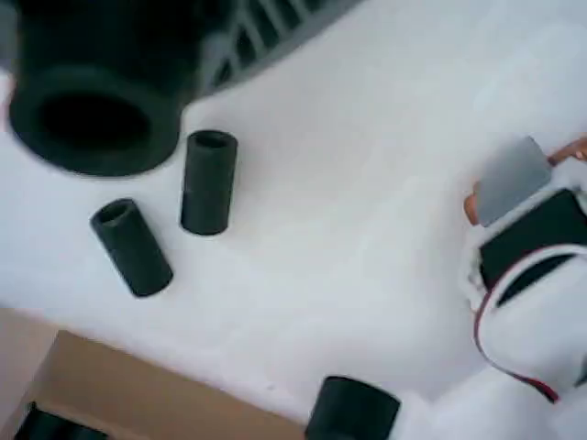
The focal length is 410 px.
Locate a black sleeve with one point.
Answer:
(93,114)

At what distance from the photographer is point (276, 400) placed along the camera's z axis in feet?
0.759
